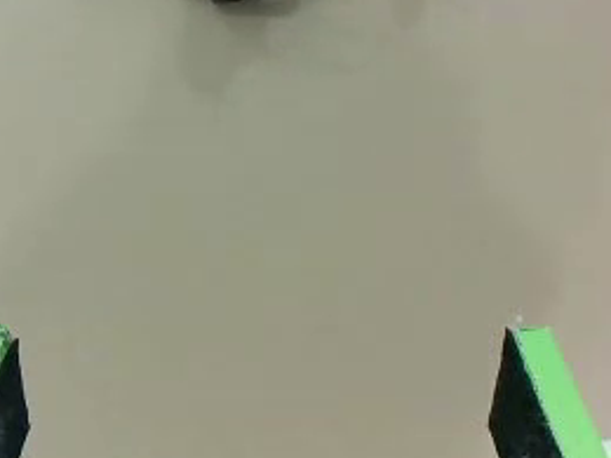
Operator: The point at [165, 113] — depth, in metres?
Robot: 0.330
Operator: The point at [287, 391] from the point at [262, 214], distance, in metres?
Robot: 0.068
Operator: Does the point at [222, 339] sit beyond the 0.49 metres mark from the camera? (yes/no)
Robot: No
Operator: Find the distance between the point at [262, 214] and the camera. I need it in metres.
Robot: 0.319
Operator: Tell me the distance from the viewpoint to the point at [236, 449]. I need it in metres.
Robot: 0.283
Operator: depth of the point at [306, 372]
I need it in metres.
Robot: 0.298
